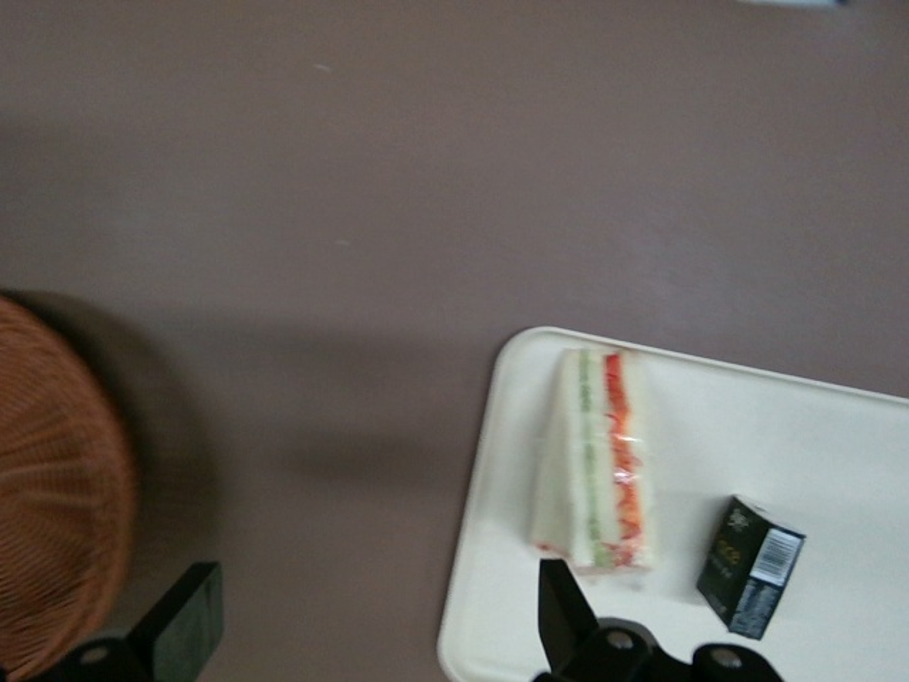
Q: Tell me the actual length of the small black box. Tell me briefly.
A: Approximately 0.074 m.
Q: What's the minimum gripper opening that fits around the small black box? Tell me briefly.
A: 0.051 m wide.
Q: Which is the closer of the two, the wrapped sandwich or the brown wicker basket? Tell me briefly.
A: The wrapped sandwich is closest.
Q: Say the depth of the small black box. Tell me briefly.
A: About 0.338 m from the camera.
